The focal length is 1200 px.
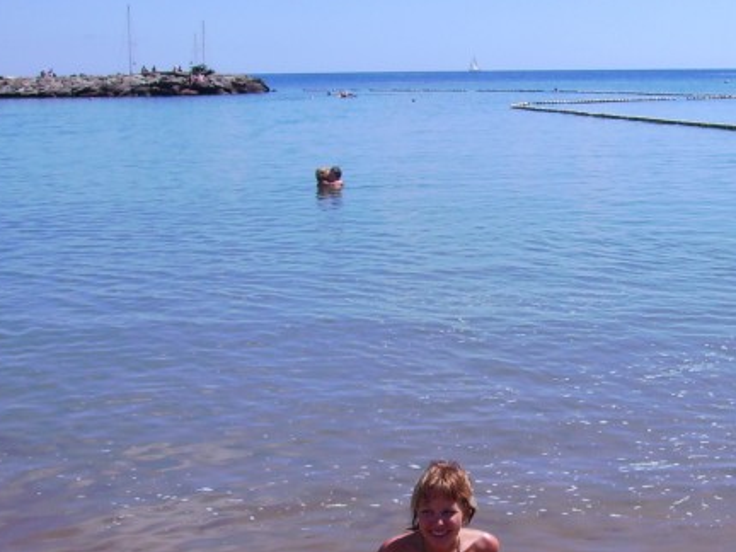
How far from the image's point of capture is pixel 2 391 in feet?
30.0

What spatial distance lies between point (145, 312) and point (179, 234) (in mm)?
6423

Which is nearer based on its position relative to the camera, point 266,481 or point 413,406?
point 266,481

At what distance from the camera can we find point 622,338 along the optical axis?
401 inches

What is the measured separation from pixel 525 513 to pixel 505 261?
29.3 ft

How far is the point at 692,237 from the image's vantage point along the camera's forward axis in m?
16.7

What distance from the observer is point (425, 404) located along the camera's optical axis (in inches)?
327

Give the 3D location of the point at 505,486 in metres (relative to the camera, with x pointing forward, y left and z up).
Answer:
(6.62, -0.76, -1.17)

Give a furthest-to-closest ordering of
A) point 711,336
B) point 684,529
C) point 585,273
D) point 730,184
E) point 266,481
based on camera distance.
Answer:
1. point 730,184
2. point 585,273
3. point 711,336
4. point 266,481
5. point 684,529

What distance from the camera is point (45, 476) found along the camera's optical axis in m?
7.22

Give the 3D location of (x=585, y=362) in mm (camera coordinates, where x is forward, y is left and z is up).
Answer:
(9337, -1709, -678)

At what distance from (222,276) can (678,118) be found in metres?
46.2

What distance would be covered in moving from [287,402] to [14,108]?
7797 centimetres

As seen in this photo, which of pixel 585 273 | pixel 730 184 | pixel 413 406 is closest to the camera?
pixel 413 406

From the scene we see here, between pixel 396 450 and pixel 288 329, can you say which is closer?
pixel 396 450

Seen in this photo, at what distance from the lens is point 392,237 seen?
703 inches

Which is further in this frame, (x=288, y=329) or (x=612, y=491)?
(x=288, y=329)

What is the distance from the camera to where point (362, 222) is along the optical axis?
19858 mm

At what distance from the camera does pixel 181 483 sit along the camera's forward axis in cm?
701

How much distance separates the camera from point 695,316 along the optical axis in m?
11.1

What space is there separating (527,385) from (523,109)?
65.3m

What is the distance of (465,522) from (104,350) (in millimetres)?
6599

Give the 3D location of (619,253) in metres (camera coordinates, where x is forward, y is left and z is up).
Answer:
(15.47, -3.28, 0.30)
